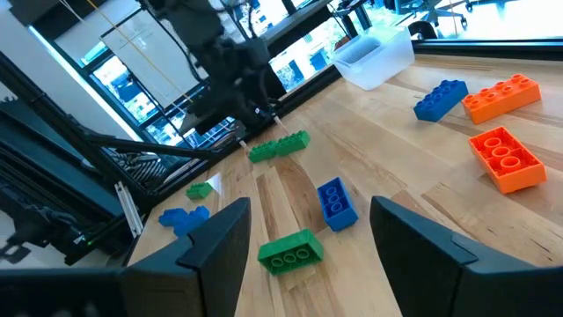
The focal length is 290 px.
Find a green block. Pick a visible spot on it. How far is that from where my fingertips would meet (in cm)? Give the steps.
Where the fingertips would meet: at (315, 207), depth ≈ 10.9 cm
Green block: at (292, 252), depth ≈ 29.8 cm
Forward = object depth − fingertip depth = 29.8 − 10.9 = 18.9 cm
Right of the fingertips ≈ -0.5 cm
Down from the fingertips ≈ 7.9 cm
Total distance = √(forward² + right² + down²) = √(18.9² + (-0.5)² + 7.9²) = 20.5 cm
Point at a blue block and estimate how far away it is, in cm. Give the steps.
Pixel: (449, 93)
Opposite edges: (419, 119), (463, 81)
Size in pixels = √((463 − 419)² + (119 − 81)²) = 58 px
Physical size ≈ 7.3 cm
Distance from the camera = focal length × physical size ÷ size in pixels = 290 × 7.3 ÷ 58 = 36.5 cm
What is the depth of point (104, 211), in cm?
259.7
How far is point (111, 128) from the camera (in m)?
3.188
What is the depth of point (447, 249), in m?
0.065
